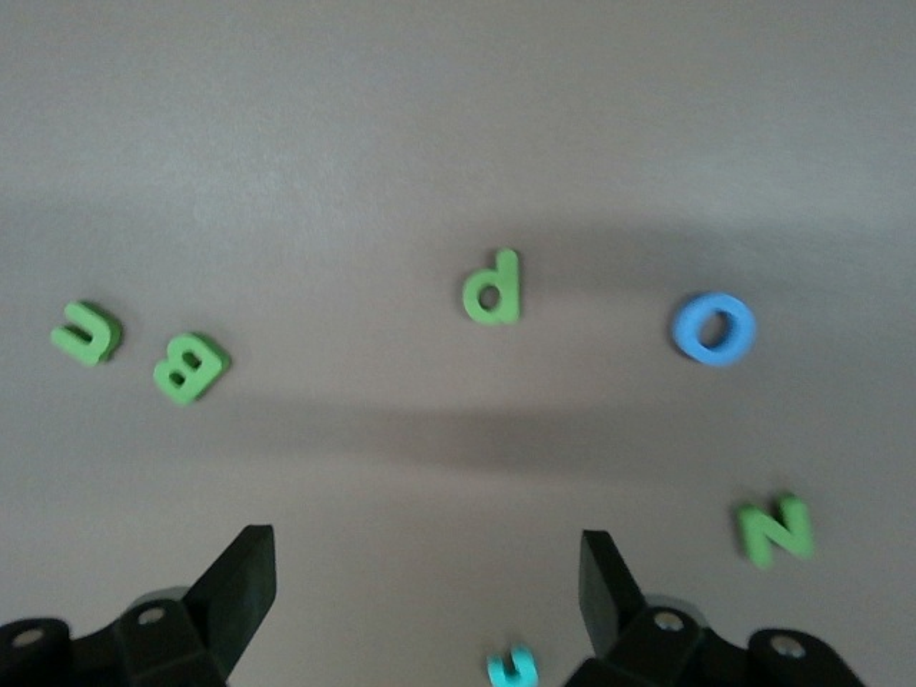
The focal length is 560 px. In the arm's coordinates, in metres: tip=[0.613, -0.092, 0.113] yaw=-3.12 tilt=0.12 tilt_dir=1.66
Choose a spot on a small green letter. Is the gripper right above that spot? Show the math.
Small green letter: pixel (195, 361)
Spot straight below the gripper: (439, 429)
Error right in the picture ≈ -0.115 m
Error up in the picture ≈ 0.036 m
Picture right, in the arm's axes = (cos(yaw), sin(yaw)) = (cos(-3.12), sin(-3.12)) = (-1.000, -0.022)
Picture up, in the arm's axes = (-sin(yaw), cos(yaw)) = (0.022, -1.000)
Move = error right × picture right + error up × picture up = -0.115 × (-1.000, -0.022) + 0.036 × (0.022, -1.000) = (0.116, -0.033) m
New position = tip + move = (0.613, -0.092) + (0.116, -0.033) = (0.729, -0.125) m
Length of the move = √(0.116² + (-0.033)²) = 0.121 m
Lined up (within 0.02 m)? 0.121 ≥ 0.02, so no
